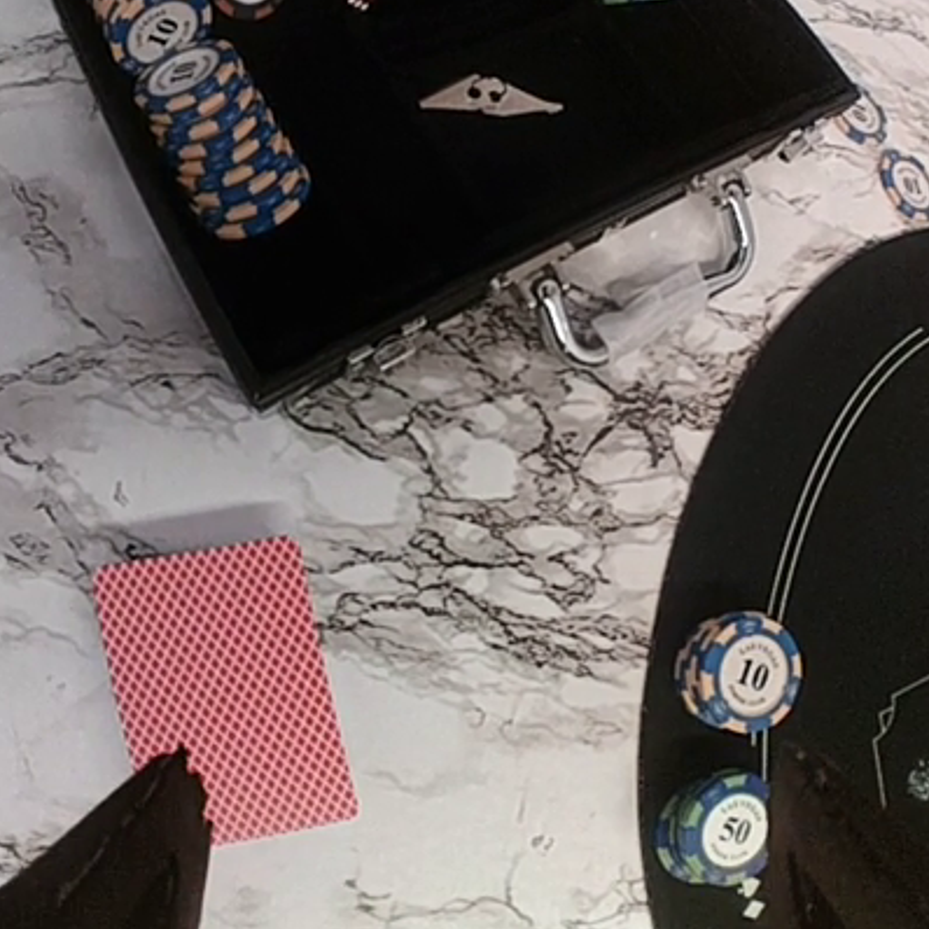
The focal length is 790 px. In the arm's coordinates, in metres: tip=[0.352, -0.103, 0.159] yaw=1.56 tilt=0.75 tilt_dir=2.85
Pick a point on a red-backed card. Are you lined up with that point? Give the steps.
Red-backed card: at (211, 631)
Where the gripper would land, going straight down: (367, 689)
Offset right in the picture ≈ -0.048 m
Offset up in the picture ≈ 0.017 m
Picture right, in the arm's axes = (cos(yaw), sin(yaw)) = (cos(1.56), sin(1.56)) = (0.011, 1.000)
Picture up, in the arm's axes = (-sin(yaw), cos(yaw)) = (-1.000, 0.011)
Move = offset right * picture right + offset up * picture up = -0.048 * (0.011, 1.000) + 0.017 * (-1.000, 0.011) = (-0.018, -0.048) m
New position = tip + move = (0.352, -0.103) + (-0.018, -0.048) = (0.334, -0.151) m
Distance to move = sqrt((-0.018)^2 + (-0.048)^2) = 0.051 m
Lined up (within 0.02 m)? 0.051 >= 0.02, so no
